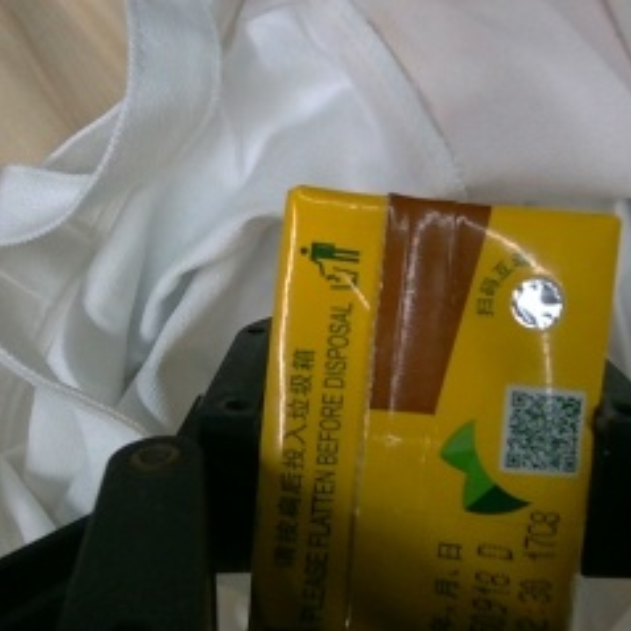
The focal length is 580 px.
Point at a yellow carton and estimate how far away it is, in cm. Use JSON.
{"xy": [444, 310], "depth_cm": 7.2}
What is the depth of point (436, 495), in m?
0.07
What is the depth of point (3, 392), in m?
0.17
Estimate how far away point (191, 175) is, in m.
0.17
